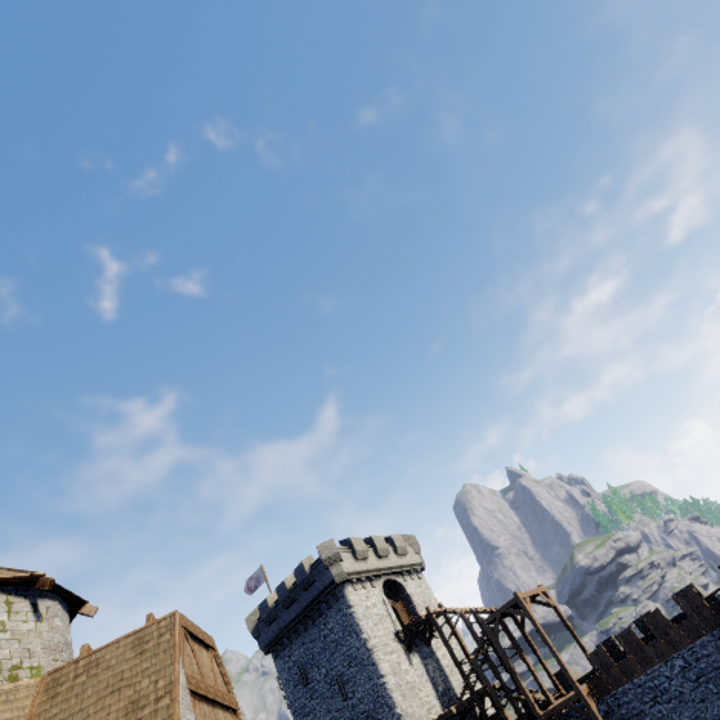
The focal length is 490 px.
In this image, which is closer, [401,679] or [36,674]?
[36,674]

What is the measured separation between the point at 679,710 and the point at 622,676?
2854mm

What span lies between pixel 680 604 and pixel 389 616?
19566 millimetres

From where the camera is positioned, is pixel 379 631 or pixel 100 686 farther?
pixel 379 631

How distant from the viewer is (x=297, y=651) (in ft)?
117

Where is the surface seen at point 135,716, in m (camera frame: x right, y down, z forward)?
(-4.33, 7.01, 9.36)

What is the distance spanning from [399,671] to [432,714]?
334 centimetres

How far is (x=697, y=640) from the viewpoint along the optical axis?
2219 cm

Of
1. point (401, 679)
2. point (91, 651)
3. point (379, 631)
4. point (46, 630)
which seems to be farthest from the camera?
point (379, 631)

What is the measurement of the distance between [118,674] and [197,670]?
1.85 metres

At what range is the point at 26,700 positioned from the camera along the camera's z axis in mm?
10597

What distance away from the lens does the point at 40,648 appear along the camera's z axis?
12365 millimetres

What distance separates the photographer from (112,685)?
10.3 metres

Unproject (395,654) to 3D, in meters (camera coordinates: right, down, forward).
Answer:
(2.55, 20.54, 31.96)

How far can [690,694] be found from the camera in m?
21.8

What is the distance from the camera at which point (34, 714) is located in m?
10.2

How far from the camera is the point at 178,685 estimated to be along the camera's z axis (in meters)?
9.77

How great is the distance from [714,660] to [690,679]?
159 centimetres

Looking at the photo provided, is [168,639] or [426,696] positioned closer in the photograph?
[168,639]

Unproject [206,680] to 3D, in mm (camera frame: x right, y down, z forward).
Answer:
(-3813, 8150, 12011)

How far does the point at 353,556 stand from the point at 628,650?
64.0ft

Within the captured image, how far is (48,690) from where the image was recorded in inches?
424

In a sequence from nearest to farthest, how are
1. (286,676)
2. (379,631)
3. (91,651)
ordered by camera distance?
(91,651) → (379,631) → (286,676)
